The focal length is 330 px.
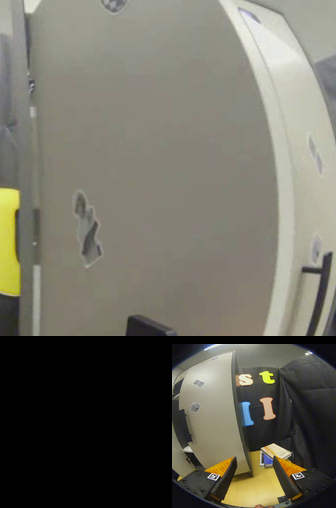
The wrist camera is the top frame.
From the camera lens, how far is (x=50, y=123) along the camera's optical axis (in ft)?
1.07

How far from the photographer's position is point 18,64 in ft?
1.15

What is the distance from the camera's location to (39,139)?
0.34 metres

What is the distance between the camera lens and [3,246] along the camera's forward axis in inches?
29.38

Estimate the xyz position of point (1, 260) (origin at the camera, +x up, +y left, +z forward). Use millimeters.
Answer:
(-285, 435, 735)

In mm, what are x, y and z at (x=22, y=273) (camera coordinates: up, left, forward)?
(-133, 154, 307)

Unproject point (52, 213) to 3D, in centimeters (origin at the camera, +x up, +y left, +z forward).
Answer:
(-5.3, 11.8, 30.9)

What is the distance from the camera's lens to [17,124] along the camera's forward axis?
1.097 feet

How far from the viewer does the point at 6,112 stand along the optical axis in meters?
0.88

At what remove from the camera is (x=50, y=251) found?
0.996ft

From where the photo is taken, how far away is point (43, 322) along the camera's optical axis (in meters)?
0.30

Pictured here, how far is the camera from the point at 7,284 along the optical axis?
0.73 m
